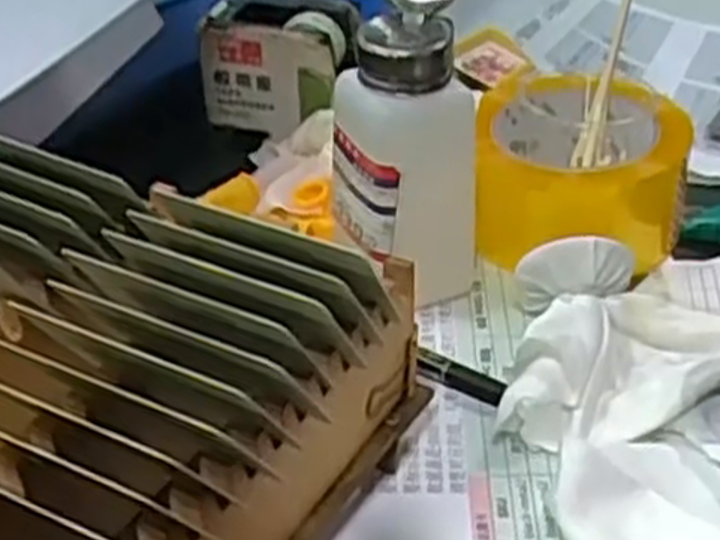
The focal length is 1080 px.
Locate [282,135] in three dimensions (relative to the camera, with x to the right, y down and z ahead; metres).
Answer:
(-0.042, -0.074, 0.594)

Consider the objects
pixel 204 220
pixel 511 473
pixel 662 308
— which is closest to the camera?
pixel 204 220

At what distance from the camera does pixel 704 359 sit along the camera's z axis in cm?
43.4

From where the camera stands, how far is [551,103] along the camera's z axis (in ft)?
1.804

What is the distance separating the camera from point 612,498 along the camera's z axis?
372mm

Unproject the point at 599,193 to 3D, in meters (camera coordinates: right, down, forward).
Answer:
(0.108, -0.035, 0.485)

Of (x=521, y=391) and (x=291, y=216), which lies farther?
(x=291, y=216)

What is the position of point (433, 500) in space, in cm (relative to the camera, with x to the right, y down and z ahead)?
(2.7, 8.5, 39.8)

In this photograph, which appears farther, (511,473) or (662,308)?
(662,308)

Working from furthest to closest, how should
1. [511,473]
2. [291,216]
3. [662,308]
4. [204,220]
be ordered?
[291,216], [662,308], [511,473], [204,220]

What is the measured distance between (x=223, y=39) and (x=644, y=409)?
290 mm

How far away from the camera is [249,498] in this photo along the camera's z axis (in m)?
0.316

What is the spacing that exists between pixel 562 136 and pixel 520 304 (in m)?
0.103

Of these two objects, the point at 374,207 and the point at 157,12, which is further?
the point at 157,12

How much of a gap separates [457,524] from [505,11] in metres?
0.514

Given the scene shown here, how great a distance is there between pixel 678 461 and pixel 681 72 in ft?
1.125

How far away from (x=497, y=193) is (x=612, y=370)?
0.339 ft

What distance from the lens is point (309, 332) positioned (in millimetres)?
348

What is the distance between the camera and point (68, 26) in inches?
21.08

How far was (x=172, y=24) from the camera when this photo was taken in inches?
22.36

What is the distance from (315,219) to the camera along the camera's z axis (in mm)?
527

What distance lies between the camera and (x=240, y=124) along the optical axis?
1.960 ft

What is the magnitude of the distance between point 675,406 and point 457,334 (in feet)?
0.332
